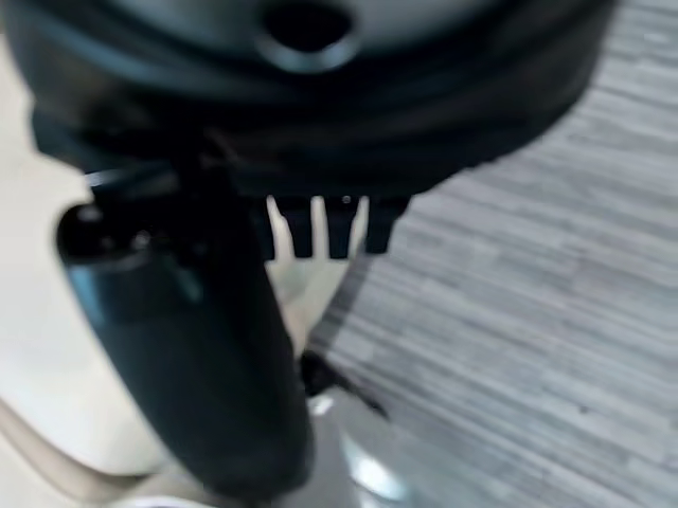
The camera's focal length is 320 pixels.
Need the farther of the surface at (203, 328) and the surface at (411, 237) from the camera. The surface at (411, 237).
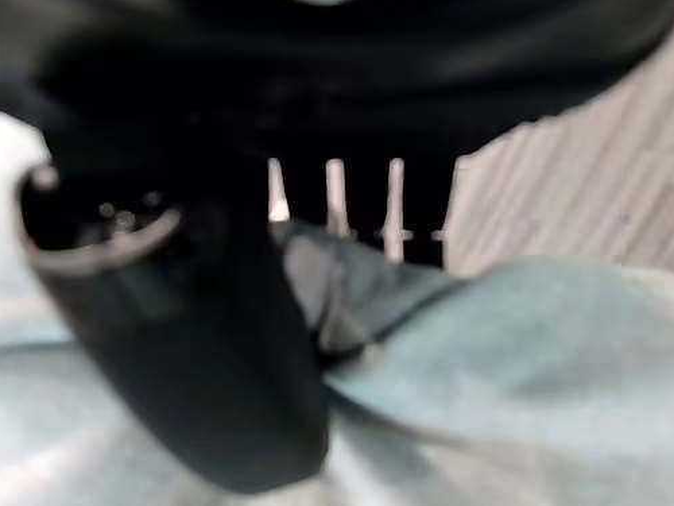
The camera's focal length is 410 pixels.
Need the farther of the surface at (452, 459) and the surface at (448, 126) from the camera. The surface at (452, 459).
